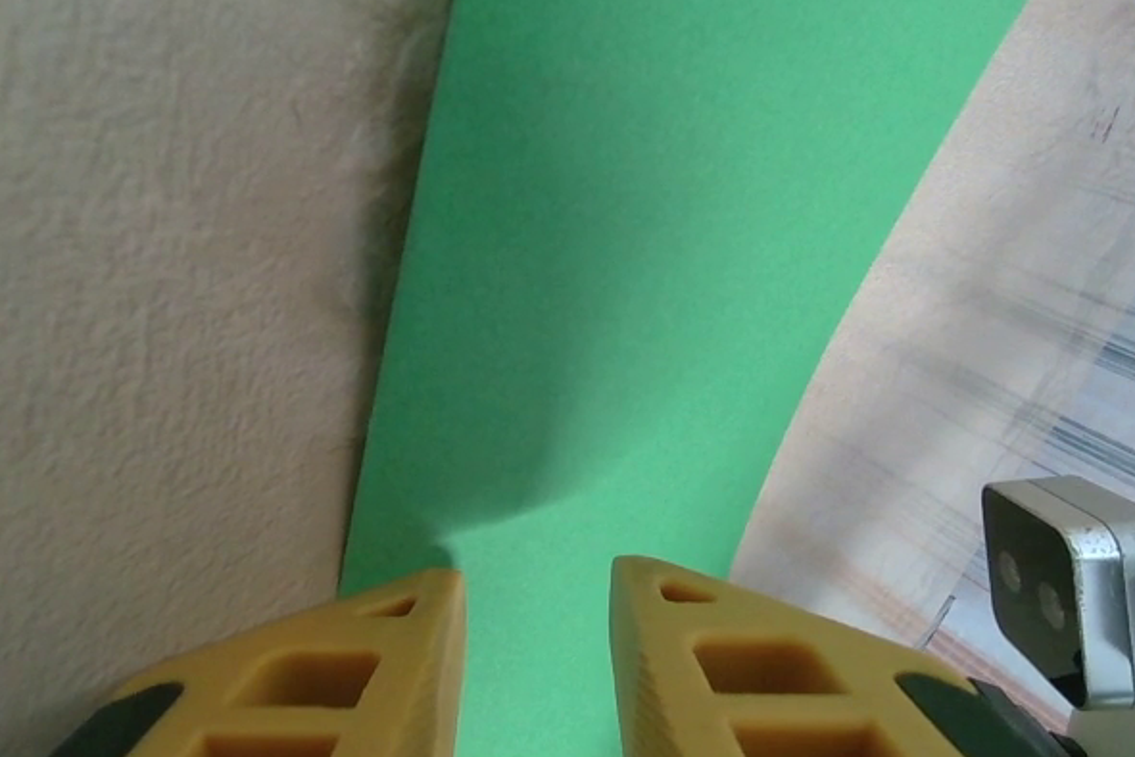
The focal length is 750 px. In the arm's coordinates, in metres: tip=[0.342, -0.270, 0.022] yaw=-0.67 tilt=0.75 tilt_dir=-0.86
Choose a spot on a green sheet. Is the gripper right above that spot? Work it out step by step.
Green sheet: pixel (711, 72)
Spot straight below the gripper: (491, 556)
Offset right in the image: about 0.032 m
Offset up in the image: about 0.057 m
Image right, in the arm's axes = (cos(yaw), sin(yaw)) = (cos(-0.67), sin(-0.67)) = (0.784, -0.621)
Image up, in the arm's axes = (-sin(yaw), cos(yaw)) = (0.621, 0.784)
Move = offset right * image right + offset up * image up = 0.032 * (0.784, -0.621) + 0.057 * (0.621, 0.784) = (0.060, 0.025) m
New position = tip + move = (0.342, -0.270) + (0.060, 0.025) = (0.402, -0.245) m
Distance to move = sqrt(0.060^2 + 0.025^2) = 0.065 m
Lined up (within 0.02 m)? 0.065 >= 0.02, so no
